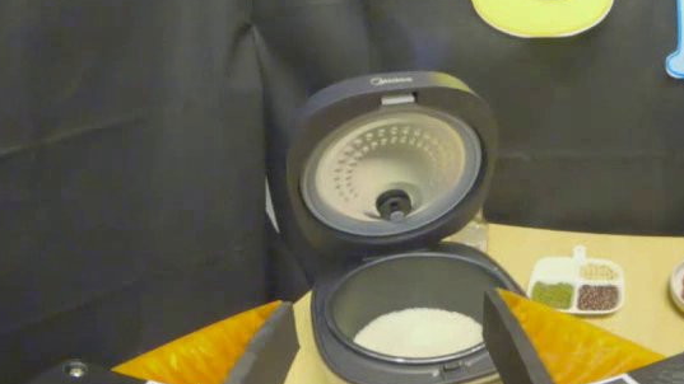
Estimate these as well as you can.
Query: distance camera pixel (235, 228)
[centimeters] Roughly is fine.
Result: Looks like 104 cm.
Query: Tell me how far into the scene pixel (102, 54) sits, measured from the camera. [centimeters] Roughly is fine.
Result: Around 71 cm.
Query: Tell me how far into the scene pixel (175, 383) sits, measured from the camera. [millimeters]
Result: Roughly 95 mm.
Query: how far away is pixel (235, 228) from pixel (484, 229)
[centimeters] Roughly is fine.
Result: Roughly 64 cm in a straight line.
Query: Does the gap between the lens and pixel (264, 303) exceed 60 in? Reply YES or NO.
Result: NO.
